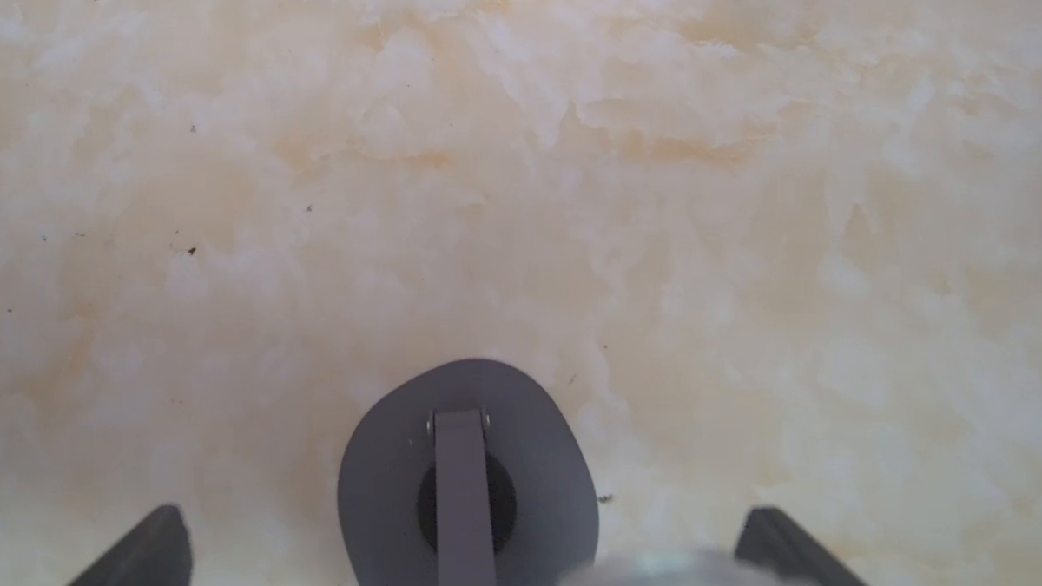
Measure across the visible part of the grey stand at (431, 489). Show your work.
Physical size ≈ 8.4 cm
Edge pixels: (338, 501), (588, 469)
Size in the image = √((588 - 338)² + (501 - 469)²) = 252 px
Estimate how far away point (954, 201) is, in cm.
21.6
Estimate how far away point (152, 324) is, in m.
0.217
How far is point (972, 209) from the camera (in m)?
0.215
